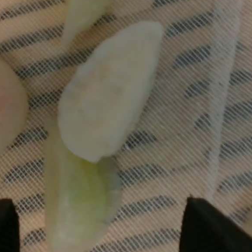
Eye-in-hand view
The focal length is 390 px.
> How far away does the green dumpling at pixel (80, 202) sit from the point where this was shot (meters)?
about 0.156 meters
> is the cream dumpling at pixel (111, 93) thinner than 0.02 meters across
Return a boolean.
false
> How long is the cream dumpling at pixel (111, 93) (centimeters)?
about 6.3 centimeters
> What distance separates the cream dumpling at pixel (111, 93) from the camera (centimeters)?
about 15.3 centimeters
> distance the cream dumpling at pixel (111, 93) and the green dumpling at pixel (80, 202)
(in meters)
about 0.045 meters
